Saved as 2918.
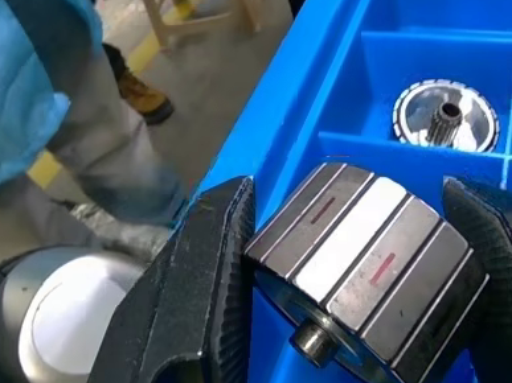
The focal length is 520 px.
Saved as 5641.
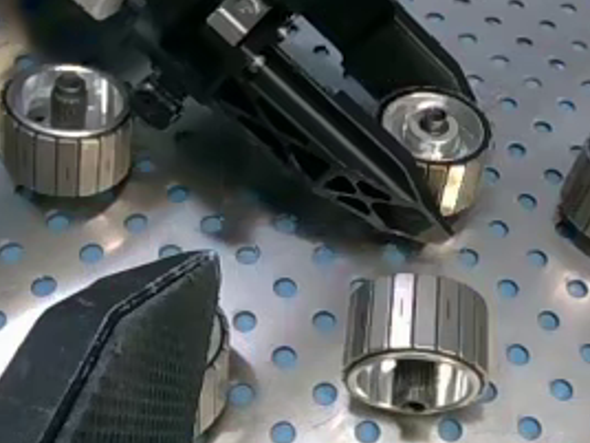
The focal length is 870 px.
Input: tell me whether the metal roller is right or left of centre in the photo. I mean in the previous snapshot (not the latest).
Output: right
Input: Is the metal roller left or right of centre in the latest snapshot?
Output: right
